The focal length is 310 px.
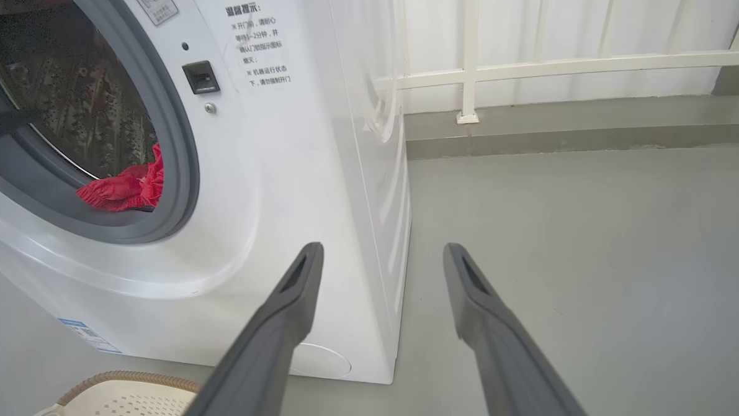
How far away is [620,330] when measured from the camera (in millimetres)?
447

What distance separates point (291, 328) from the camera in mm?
72

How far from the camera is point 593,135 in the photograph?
0.822 m

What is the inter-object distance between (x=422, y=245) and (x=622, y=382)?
380 mm

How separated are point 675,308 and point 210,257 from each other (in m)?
0.678

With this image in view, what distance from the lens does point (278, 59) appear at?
17.8 centimetres

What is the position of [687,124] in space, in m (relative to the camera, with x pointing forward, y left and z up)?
(0.754, -0.844, 0.222)

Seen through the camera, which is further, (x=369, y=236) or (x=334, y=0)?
(x=369, y=236)

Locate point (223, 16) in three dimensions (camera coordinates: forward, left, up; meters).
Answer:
(0.168, 0.084, 0.110)

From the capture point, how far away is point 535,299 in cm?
51.3

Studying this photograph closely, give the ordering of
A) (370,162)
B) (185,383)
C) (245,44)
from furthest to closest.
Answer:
(185,383), (370,162), (245,44)

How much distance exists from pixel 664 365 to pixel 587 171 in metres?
0.504

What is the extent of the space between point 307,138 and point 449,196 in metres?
0.629

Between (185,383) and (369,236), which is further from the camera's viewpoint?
(185,383)

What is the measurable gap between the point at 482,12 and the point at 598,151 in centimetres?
51.6

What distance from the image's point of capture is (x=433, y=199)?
30.81 inches

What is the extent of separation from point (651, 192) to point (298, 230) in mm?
814

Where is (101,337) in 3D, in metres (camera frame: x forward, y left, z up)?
(0.501, 0.455, -0.220)

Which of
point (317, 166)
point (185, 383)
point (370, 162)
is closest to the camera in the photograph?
point (317, 166)

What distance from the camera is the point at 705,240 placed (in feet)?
1.759

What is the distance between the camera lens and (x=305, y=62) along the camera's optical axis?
17.6cm

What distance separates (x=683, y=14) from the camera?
2.483 feet

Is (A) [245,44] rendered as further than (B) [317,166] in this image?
No
